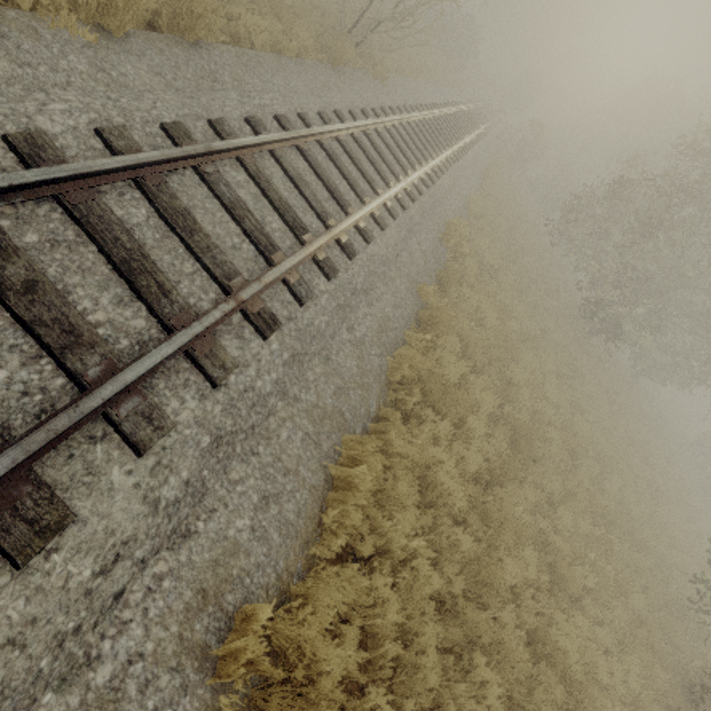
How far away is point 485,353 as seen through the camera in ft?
37.2

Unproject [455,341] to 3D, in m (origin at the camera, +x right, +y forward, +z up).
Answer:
(1.96, 10.31, 0.28)

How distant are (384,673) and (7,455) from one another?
13.1ft

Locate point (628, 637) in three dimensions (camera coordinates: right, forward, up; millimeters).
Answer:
(5192, 9964, -5398)

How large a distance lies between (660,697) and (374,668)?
8.24 metres

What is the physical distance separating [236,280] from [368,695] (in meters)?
4.04

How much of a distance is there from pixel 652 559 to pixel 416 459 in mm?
10794

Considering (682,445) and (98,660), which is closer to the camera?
(98,660)

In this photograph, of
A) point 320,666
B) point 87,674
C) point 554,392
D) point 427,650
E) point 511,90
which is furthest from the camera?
point 511,90

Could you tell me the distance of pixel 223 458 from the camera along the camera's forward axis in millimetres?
4151

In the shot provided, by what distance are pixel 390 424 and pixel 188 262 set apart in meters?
3.26

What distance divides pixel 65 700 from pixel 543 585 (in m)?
7.78

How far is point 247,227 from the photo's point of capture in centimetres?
583

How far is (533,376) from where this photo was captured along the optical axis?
14439 millimetres

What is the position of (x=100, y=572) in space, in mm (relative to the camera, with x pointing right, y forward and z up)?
(-1503, 2933, -1275)

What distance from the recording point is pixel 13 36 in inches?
185

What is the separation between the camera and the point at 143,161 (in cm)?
465

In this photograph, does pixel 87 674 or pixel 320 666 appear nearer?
pixel 87 674

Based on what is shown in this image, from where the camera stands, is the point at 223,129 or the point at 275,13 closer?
the point at 223,129

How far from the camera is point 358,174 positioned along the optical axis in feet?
32.8

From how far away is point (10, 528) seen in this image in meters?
2.59

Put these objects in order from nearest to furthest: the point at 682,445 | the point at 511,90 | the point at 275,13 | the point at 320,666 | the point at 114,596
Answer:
1. the point at 114,596
2. the point at 320,666
3. the point at 275,13
4. the point at 682,445
5. the point at 511,90
